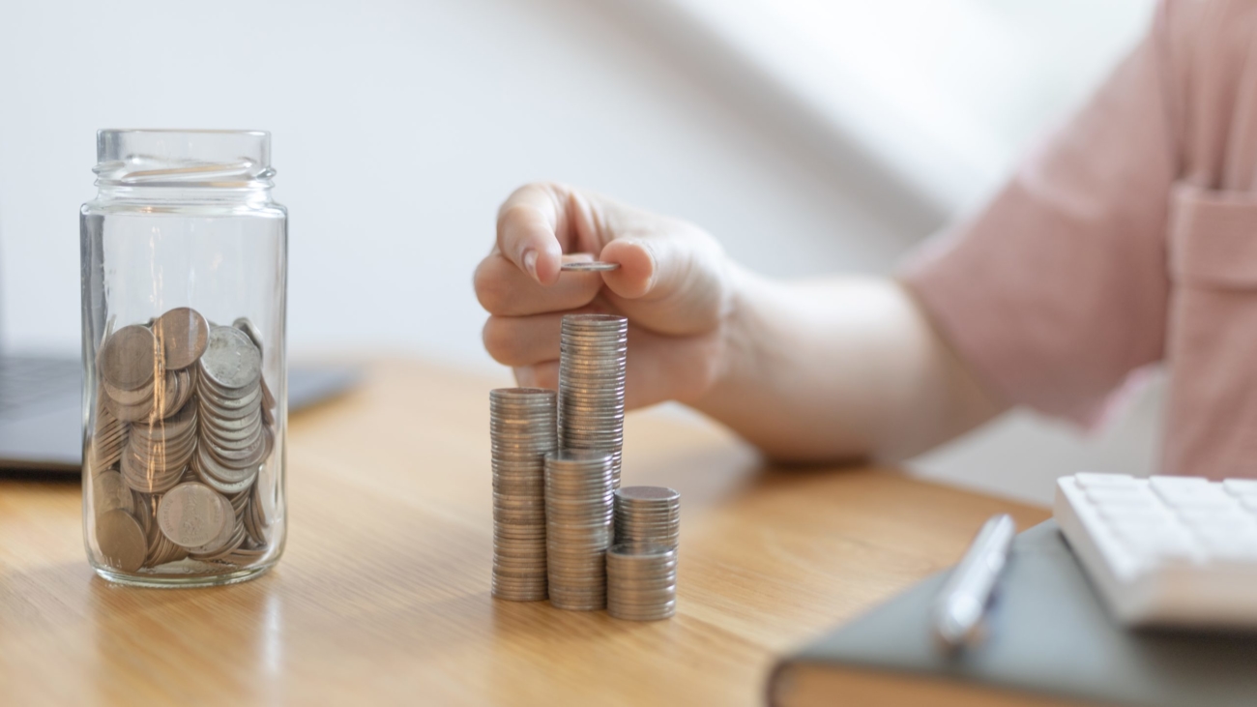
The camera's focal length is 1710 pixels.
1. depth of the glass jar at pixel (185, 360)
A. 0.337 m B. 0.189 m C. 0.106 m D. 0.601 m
D.
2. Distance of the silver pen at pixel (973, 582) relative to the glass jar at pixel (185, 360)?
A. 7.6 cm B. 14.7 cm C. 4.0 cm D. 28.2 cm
D.
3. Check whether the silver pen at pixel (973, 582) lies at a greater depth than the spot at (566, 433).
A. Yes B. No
B.
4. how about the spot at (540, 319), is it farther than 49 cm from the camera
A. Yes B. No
A.
